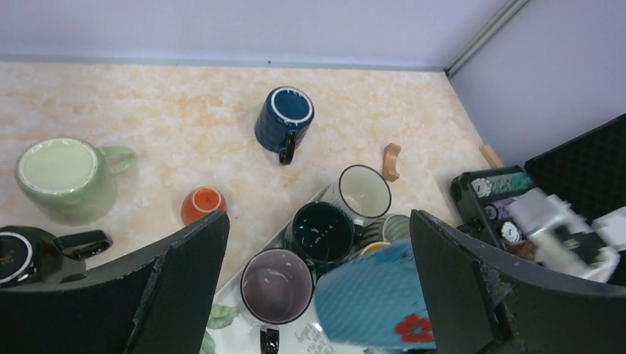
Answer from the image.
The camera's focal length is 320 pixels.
Which direction on screen, down or up, brings the navy mug at 288,112 to the dark green mug at 320,228?
A: up
B: down
B
Could you work out how the navy mug at 288,112 must move to reach the blue mug at 370,305, in terms of the camera's left/right, up/down and forward/back?
A: left: 3.4in, down: 7.7in and back: 11.3in
B: left: 3.4in, up: 7.7in and back: 11.3in
C: right: 3.4in, up: 7.7in and back: 11.3in
D: right: 3.4in, down: 7.7in and back: 11.3in
D
Would a robot that picked up the dark green mug at 320,228 and carried it to the blue mug at 370,305 need to move it farther from the camera or closer to the camera?
A: closer
B: farther
A
